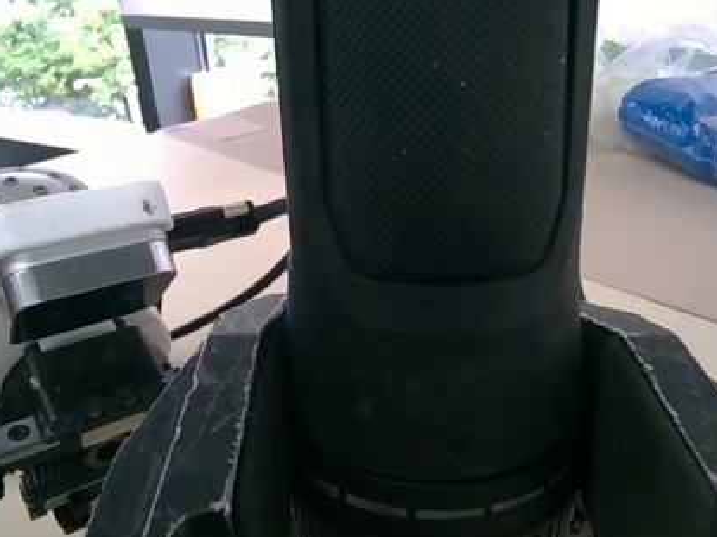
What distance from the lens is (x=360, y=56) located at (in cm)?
6.2

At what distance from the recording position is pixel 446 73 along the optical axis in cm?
6.1

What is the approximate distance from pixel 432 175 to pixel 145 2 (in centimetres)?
141.7

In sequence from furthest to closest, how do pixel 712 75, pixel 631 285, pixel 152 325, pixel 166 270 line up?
pixel 712 75, pixel 631 285, pixel 152 325, pixel 166 270

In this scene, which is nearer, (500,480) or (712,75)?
(500,480)

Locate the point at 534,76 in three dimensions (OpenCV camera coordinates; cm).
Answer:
(1.7, -1.8, 6.3)

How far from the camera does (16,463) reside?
0.182 meters

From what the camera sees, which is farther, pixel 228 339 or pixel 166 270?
pixel 166 270

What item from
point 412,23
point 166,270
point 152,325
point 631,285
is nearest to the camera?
point 412,23

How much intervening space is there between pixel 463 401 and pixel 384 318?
12 millimetres

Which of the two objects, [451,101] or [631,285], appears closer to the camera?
[451,101]

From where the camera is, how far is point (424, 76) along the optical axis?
0.062 meters

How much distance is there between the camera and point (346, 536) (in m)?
0.080

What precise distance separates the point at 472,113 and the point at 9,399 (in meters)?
0.188

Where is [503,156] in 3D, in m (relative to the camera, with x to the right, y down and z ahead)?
(0.014, -0.011, 0.064)

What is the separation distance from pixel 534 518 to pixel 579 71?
1.96 inches

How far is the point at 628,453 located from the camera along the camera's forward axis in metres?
0.070

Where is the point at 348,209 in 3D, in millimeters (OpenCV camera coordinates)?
(-1, -6, 67)

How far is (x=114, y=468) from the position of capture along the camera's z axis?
0.064 m

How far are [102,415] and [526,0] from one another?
0.548ft

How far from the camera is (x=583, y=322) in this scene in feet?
0.264

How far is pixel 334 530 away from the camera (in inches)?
3.18
